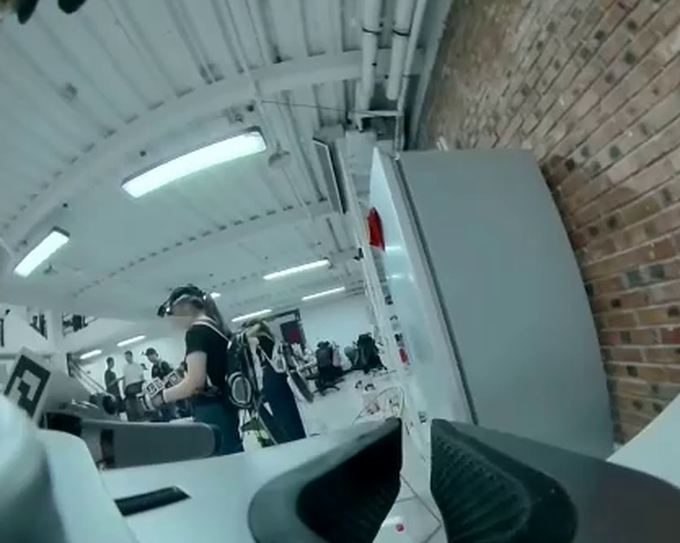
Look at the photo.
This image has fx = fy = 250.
- How far from the camera would you say the surface at 468,343 is?
- 0.517 m
- What's the camera's distance to the surface at 529,263?
- 0.548 m
- How far off is the surface at 310,284 from whoever took this picture?
- 4.595 m
- i need the depth for the surface at 465,384
- 0.496 m
- Distance of the surface at 214,245 from the lens?
- 3.411 m
- please estimate depth for the surface at 548,326
- 0.497 m
- Distance between the surface at 465,384 and the surface at 310,284 please
- 4.182 m
